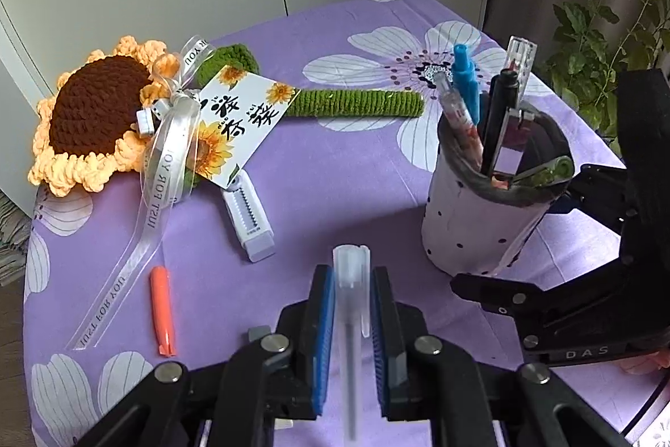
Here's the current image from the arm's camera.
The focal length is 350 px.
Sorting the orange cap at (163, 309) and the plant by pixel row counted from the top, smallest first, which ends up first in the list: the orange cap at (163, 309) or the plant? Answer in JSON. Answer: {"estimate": "the plant"}
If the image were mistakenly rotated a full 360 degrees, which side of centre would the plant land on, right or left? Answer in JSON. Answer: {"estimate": "right"}
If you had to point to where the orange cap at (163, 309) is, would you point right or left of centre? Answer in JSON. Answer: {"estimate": "left"}
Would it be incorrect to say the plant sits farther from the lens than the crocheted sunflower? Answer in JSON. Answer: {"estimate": "no"}
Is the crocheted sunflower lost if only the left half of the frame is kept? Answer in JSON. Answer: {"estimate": "no"}
